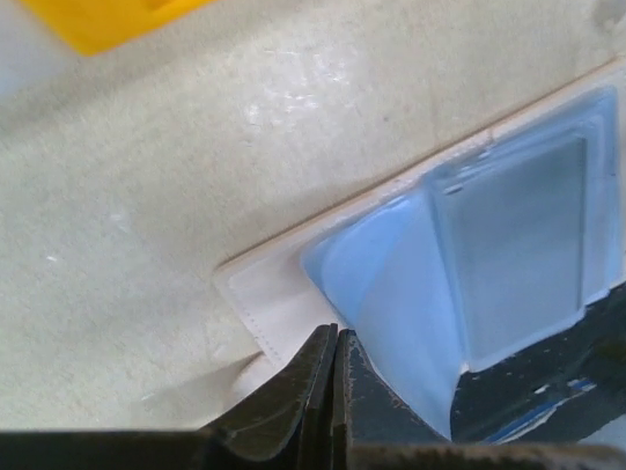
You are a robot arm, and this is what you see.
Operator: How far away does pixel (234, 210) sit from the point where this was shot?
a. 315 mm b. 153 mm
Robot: b.
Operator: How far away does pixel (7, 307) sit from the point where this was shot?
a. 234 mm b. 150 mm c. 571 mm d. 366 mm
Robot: b.
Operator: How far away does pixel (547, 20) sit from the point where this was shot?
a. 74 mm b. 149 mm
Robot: b.
